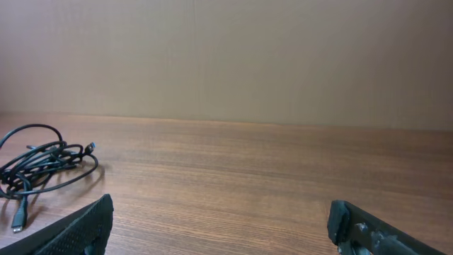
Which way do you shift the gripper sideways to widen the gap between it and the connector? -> right
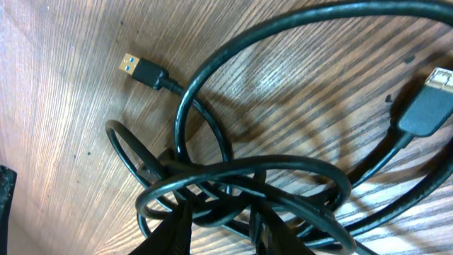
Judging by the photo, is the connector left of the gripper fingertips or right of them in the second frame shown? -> right
